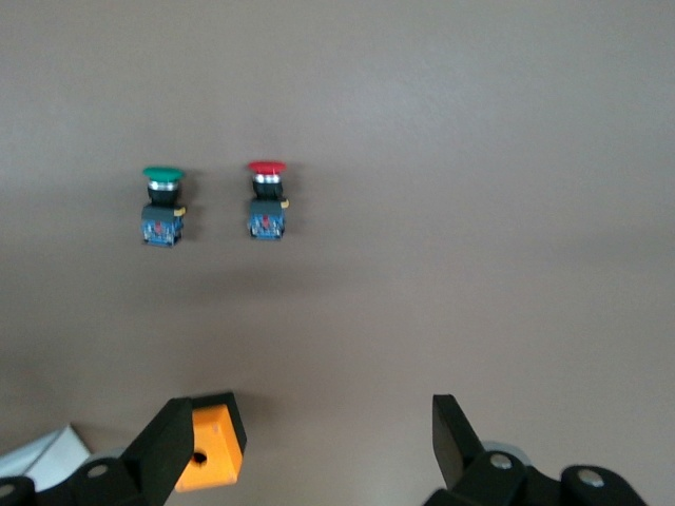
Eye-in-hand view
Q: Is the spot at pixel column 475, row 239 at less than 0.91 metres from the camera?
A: Yes.
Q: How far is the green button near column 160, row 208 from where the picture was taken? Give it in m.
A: 0.416 metres.
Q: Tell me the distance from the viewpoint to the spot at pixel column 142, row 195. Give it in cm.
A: 43.6 centimetres.
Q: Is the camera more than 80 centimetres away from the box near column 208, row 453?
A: No.
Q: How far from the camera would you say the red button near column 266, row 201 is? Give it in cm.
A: 41.5 centimetres.
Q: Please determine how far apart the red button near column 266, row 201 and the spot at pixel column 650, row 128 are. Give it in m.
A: 0.408 metres.
